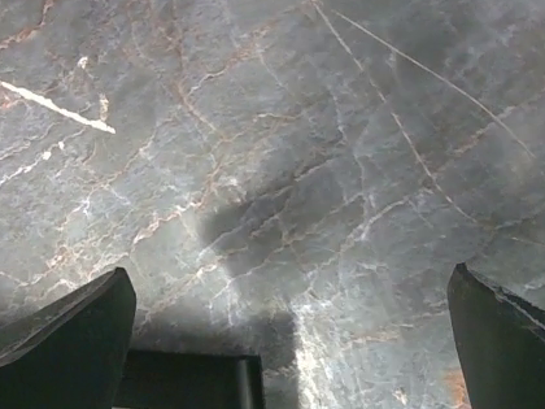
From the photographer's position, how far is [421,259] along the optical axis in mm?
159

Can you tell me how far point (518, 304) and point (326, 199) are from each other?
0.067 meters

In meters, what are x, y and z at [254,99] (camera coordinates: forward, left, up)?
(0.165, 0.005, 0.031)

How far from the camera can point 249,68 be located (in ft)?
0.539

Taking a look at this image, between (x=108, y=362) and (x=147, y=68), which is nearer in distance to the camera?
(x=108, y=362)

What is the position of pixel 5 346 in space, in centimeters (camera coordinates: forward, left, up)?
(9.4, 4.4, -2.4)

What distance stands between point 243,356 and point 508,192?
94 millimetres

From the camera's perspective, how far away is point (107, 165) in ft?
0.609

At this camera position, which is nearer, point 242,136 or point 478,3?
point 478,3

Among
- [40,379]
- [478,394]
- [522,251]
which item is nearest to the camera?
[40,379]

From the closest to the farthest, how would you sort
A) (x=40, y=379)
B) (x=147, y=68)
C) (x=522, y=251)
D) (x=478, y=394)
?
1. (x=40, y=379)
2. (x=478, y=394)
3. (x=522, y=251)
4. (x=147, y=68)

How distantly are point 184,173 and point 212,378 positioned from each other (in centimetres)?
6.3

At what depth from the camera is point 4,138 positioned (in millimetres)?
196

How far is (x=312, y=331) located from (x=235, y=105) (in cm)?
7.3

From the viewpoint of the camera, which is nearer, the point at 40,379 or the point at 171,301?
the point at 40,379

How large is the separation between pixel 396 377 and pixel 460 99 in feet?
0.275

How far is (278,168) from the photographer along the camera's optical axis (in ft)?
0.548

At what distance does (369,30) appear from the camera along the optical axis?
15.2 centimetres

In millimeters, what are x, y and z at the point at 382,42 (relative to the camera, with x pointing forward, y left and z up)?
(151, -30, 44)

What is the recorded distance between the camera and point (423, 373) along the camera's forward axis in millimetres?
165

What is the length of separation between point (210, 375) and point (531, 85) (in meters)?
0.118

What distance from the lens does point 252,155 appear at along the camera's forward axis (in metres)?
0.169

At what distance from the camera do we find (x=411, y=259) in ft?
0.524
